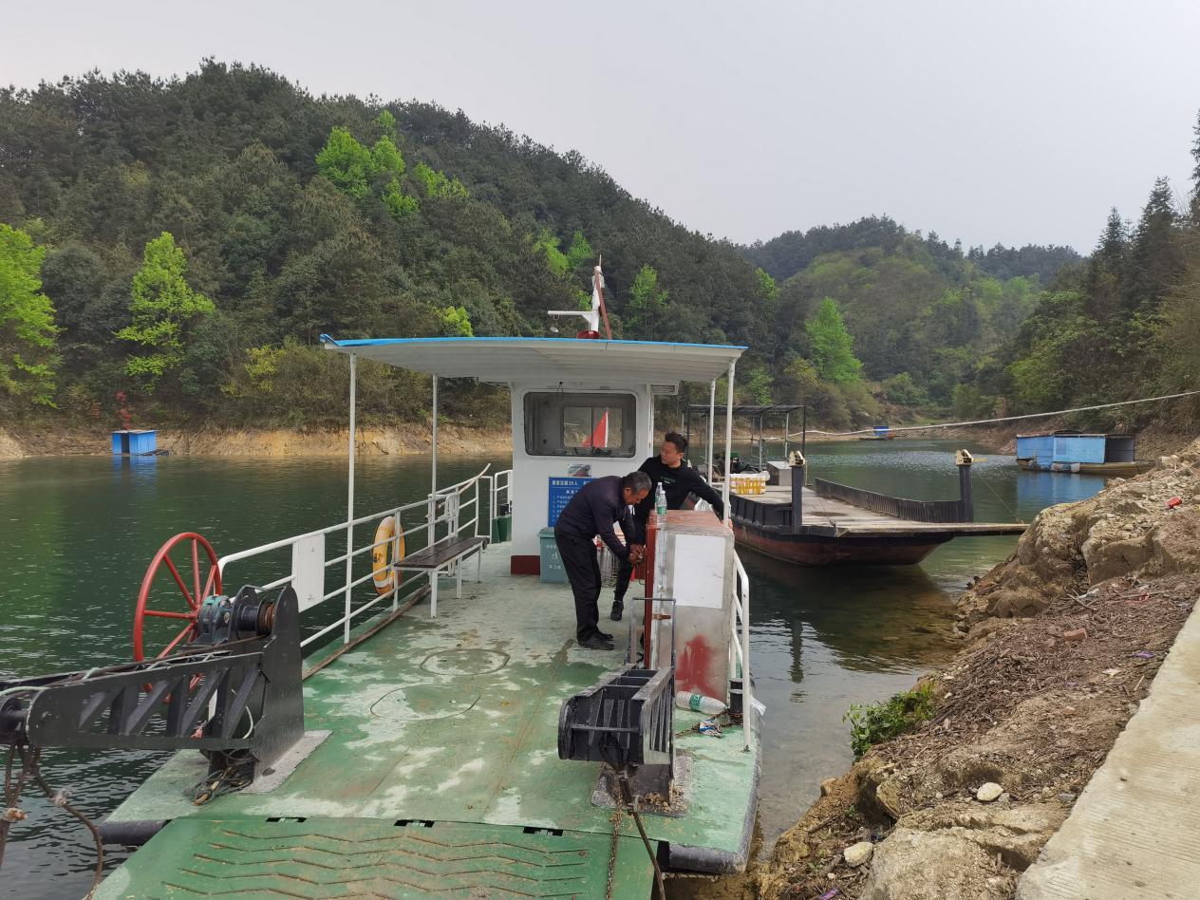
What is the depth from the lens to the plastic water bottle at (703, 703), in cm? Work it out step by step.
Opposite edges: (674, 698), (726, 709)
Real size across the view ≈ 36.2 cm
Size in pixels = √((726 - 674)² + (709 - 698)²) = 53 px
Focal length ≈ 750 px
Depth = focal length · real size / size in pixels = 750 · 36.2 / 53 = 512.3 cm
